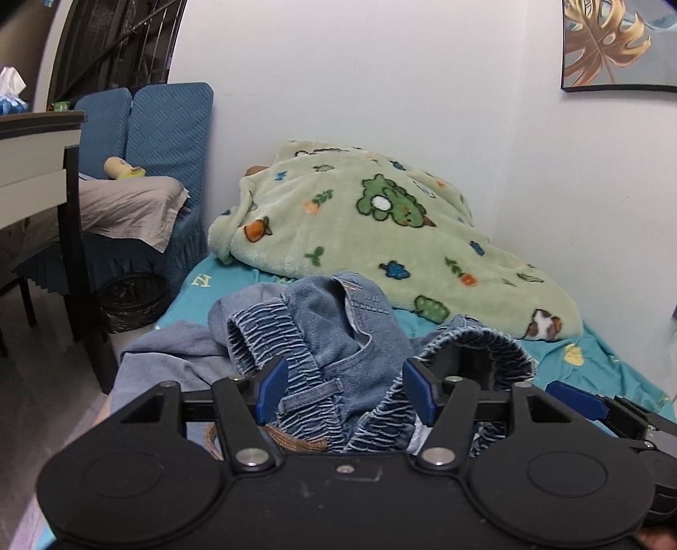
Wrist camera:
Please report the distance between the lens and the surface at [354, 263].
From the lens, the surface at [354, 263] is about 60 cm away.

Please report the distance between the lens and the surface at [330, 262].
From the lens, the surface at [330, 262] is about 60 cm away.

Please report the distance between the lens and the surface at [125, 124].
From the lens, the surface at [125, 124] is about 84 cm away.

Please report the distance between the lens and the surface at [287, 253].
From the lens, the surface at [287, 253] is about 60 cm away.

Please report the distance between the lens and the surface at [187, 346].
From the lens, the surface at [187, 346] is about 30 cm away.

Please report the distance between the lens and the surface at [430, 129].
From the lens, the surface at [430, 129] is about 107 cm away.

